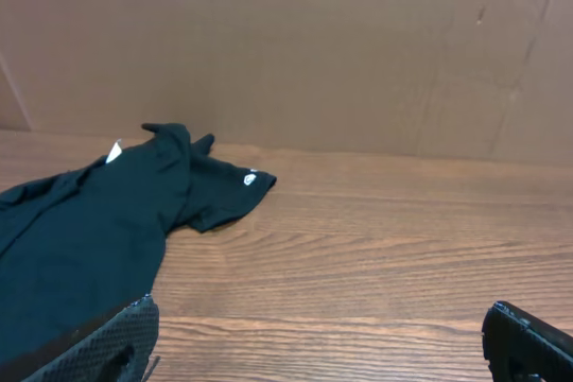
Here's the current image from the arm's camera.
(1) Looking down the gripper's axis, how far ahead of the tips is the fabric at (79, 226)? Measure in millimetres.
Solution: Around 201 millimetres forward.
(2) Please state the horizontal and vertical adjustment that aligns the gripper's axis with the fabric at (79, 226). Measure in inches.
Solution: Go 9.0 inches to the left and 3.8 inches down.
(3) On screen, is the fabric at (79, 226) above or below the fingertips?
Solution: The fabric at (79, 226) appears above the fingertips in the image.
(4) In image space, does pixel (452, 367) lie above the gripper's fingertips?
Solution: No.
